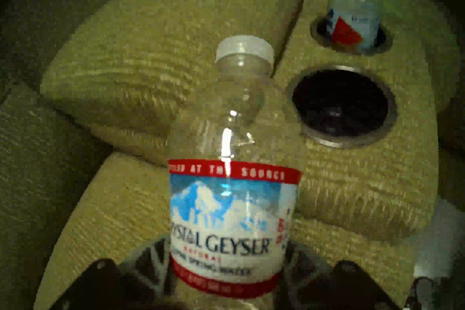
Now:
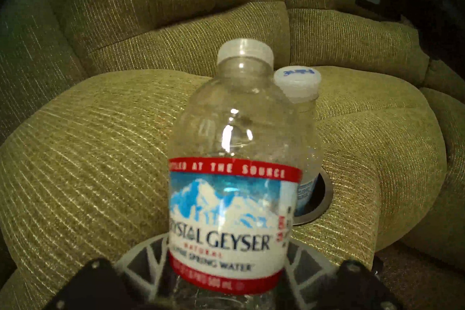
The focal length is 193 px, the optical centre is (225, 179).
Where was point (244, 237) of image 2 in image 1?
moved
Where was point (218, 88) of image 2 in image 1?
moved
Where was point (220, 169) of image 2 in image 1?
moved
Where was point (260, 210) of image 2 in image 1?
moved
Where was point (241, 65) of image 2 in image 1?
moved
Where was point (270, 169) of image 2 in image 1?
moved
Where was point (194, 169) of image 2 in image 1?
moved
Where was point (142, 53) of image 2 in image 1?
out of view
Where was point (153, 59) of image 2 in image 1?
out of view
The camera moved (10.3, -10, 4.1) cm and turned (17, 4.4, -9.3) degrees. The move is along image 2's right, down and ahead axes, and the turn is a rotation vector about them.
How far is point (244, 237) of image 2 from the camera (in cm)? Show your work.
In image 1: it moved, so can't triangulate
Estimated depth ≈ 7.1 cm
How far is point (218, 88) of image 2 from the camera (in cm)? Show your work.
In image 1: it moved, so can't triangulate
Estimated depth ≈ 9.2 cm
